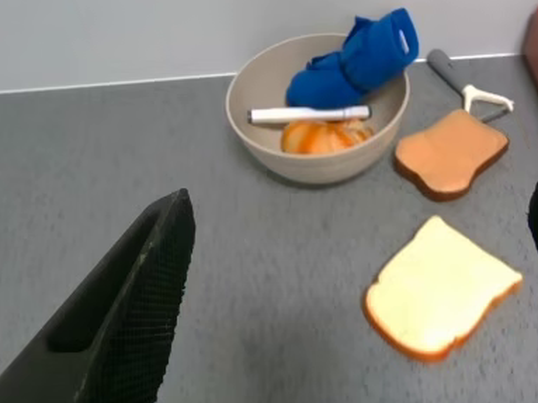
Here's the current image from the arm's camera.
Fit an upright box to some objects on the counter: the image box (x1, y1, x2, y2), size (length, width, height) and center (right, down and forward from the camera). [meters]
beige bowl: [226, 34, 410, 184], [0.200, 0.180, 0.092], [0.057, -0.087, 0.529] m

